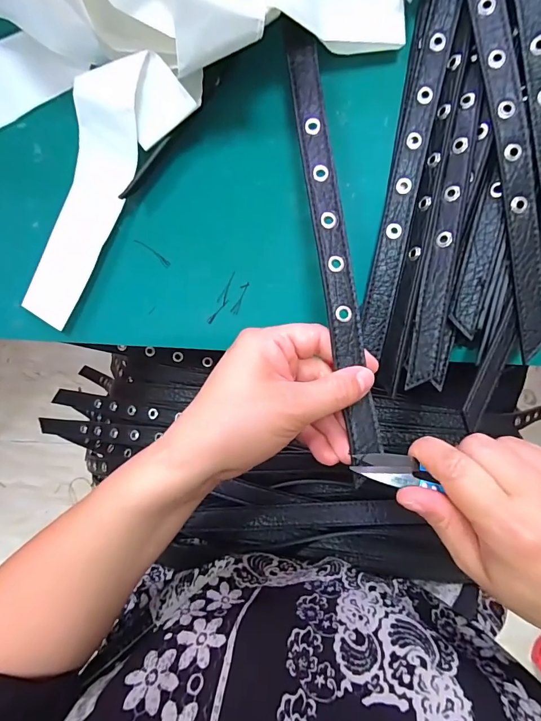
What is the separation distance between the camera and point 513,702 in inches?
7.57

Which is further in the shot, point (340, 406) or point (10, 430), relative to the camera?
point (10, 430)

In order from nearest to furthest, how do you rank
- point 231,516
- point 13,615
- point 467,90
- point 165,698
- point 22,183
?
point 165,698 → point 13,615 → point 467,90 → point 22,183 → point 231,516

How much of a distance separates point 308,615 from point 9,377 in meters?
1.105

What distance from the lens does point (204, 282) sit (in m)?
0.285

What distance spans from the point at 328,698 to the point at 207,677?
57 mm

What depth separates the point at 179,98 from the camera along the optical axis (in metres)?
0.241

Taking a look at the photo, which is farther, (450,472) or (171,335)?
(171,335)

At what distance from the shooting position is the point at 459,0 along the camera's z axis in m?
0.251

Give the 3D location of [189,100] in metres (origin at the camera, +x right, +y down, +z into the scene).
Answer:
(-0.049, -0.158, 0.241)

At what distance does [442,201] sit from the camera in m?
0.257

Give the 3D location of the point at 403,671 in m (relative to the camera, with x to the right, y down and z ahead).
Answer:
(0.065, 0.153, 0.196)

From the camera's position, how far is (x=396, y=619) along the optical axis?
0.223 meters

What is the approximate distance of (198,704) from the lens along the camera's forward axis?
0.582 ft

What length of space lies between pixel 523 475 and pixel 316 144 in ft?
0.708

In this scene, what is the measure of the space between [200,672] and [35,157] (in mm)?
332

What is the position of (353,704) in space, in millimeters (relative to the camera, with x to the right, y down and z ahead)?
(38, 160, 184)

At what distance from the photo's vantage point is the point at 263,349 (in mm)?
216

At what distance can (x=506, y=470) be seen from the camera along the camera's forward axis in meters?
0.192

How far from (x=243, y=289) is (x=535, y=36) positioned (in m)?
0.228

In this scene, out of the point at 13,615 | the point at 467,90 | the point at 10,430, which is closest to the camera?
the point at 13,615

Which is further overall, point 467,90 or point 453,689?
point 467,90

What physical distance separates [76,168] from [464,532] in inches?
13.02
